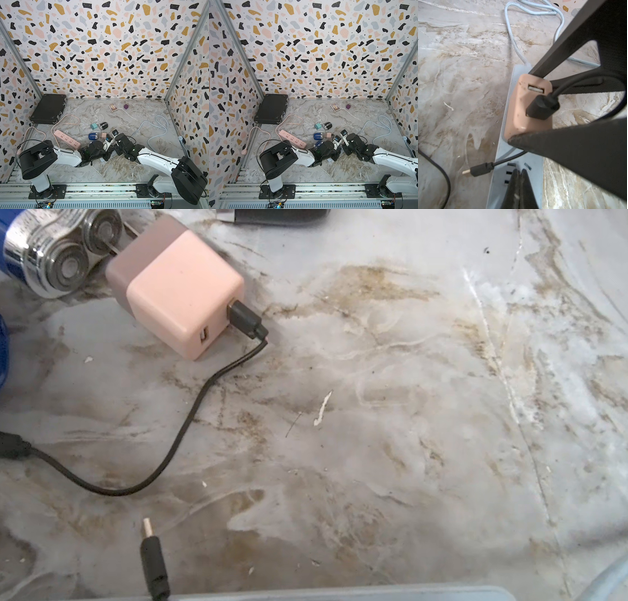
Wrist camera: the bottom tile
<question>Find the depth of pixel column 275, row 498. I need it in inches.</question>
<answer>6.5 inches</answer>
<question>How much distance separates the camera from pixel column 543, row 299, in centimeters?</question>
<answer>23.4 centimeters</answer>
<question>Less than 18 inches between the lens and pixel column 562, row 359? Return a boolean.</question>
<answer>true</answer>
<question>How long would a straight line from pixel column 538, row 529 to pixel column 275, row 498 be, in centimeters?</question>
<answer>12.8 centimeters</answer>
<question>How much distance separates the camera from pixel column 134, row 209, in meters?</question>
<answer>0.201 meters</answer>
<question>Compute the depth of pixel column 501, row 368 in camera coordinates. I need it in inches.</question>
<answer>8.3 inches</answer>
